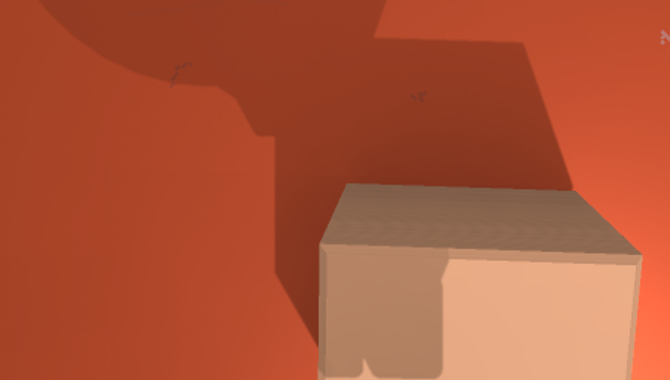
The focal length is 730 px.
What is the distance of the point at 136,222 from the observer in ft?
0.559

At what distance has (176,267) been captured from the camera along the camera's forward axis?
17.2 centimetres

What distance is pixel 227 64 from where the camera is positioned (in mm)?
161

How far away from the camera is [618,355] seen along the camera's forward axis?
11.3 cm

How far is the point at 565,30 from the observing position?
0.497ft

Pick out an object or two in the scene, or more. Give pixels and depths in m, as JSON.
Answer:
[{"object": "block", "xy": [484, 334], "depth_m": 0.114}]

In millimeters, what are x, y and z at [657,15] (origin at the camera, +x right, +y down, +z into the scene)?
(69, -37, 149)

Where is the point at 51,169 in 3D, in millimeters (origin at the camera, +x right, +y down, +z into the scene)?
(-63, -5, 170)

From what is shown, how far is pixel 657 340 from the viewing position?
6.43 inches

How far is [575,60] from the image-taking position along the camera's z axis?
6.00 inches

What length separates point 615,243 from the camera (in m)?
0.116
